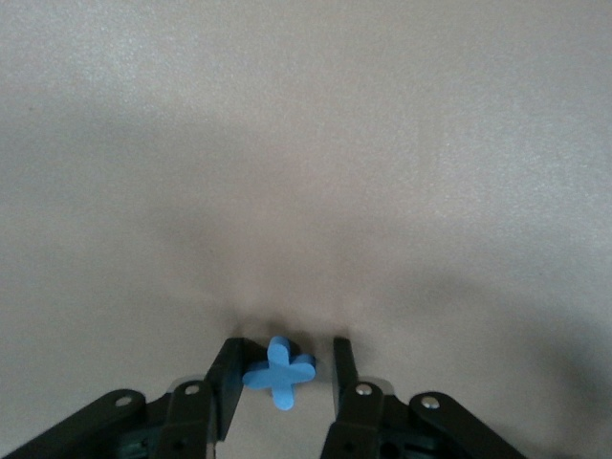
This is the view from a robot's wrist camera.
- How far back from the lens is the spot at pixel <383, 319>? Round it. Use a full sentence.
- Measured from the camera, the spot at pixel <383, 319> is 15 centimetres away.
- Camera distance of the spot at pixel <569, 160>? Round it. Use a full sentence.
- The spot at pixel <569, 160> sits 14 centimetres from the camera.
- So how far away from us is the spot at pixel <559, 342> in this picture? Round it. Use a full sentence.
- Along the camera's viewing axis, the spot at pixel <559, 342> is 15 centimetres out.
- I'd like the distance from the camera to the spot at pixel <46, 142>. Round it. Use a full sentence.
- The depth at the spot at pixel <46, 142> is 14 centimetres.
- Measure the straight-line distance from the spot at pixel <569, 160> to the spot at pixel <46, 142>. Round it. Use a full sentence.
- Measured in 3D, the distance from the spot at pixel <569, 160> to the spot at pixel <46, 142> is 20 centimetres.
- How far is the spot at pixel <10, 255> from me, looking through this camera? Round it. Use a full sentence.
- The distance from the camera to the spot at pixel <10, 255> comes out to 15 centimetres.
